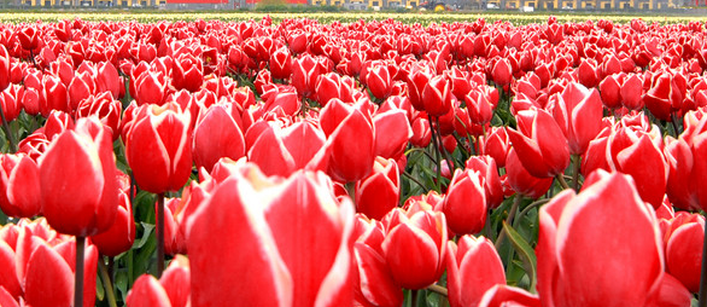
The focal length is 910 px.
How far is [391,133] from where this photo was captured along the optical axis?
2106 mm

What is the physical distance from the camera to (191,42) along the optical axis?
6.32 meters

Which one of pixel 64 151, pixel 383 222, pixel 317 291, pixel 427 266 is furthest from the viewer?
pixel 383 222

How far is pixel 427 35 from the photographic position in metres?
9.61

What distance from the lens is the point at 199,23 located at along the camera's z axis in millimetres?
9228

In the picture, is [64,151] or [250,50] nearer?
[64,151]

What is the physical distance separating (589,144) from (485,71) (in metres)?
3.85

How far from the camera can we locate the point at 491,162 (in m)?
2.41

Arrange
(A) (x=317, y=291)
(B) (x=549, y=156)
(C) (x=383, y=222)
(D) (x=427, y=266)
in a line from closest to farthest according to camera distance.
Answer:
(A) (x=317, y=291) < (D) (x=427, y=266) < (C) (x=383, y=222) < (B) (x=549, y=156)

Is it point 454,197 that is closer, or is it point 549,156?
point 454,197

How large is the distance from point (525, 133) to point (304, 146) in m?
0.87

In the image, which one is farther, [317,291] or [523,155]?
[523,155]

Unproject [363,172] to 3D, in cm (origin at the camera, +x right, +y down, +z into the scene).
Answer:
(2, 4, 176)

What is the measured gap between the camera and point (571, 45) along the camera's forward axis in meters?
7.68

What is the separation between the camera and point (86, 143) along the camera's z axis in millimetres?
1119

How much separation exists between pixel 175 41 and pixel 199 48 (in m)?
1.30

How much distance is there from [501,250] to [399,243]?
47.2 inches

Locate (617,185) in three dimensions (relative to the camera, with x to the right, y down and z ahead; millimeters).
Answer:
(239, 29, 884)

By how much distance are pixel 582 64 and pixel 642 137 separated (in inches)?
148

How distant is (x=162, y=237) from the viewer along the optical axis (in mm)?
1593

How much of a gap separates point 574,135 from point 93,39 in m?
4.82

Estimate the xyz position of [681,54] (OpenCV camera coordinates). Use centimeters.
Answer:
(232, -71, 695)

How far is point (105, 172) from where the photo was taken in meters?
1.15
